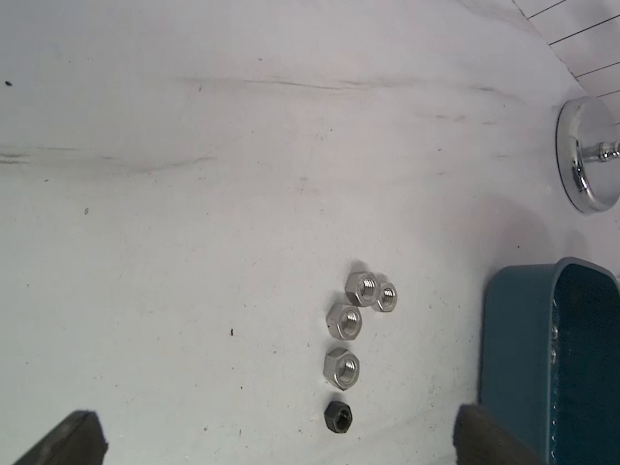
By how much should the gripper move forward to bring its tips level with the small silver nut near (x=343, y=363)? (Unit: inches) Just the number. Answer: 5.6
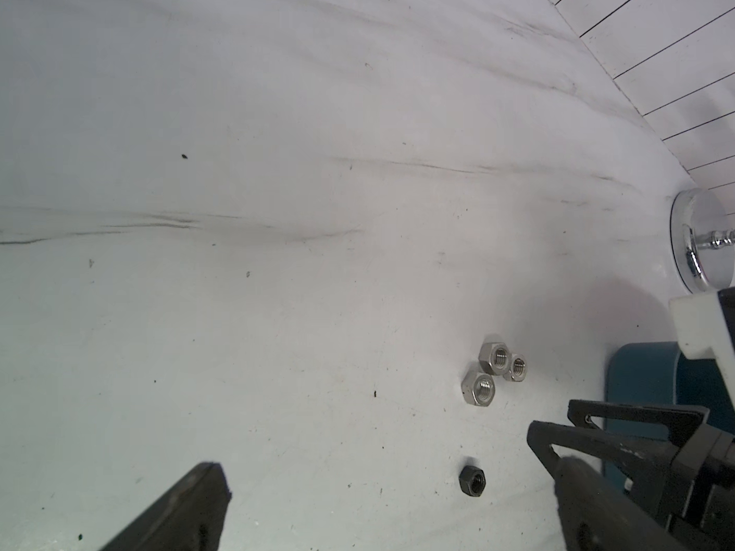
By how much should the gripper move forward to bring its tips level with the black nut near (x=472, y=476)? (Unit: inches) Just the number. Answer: 4.3
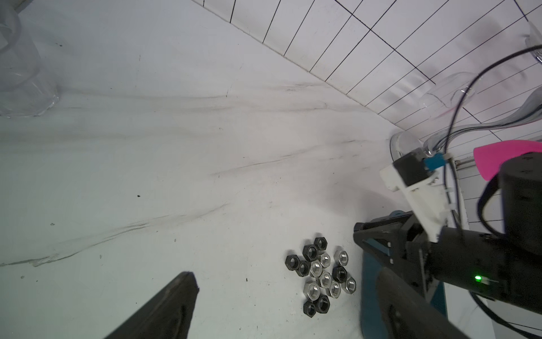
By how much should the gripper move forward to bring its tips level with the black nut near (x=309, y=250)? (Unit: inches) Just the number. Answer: 6.6
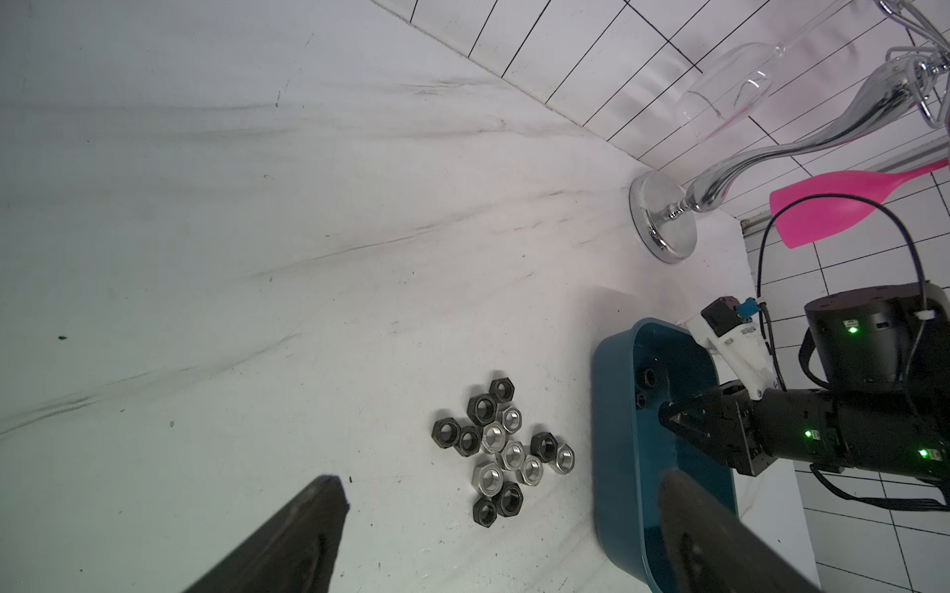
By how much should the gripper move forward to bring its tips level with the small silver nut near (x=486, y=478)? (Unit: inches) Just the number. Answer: 5.2
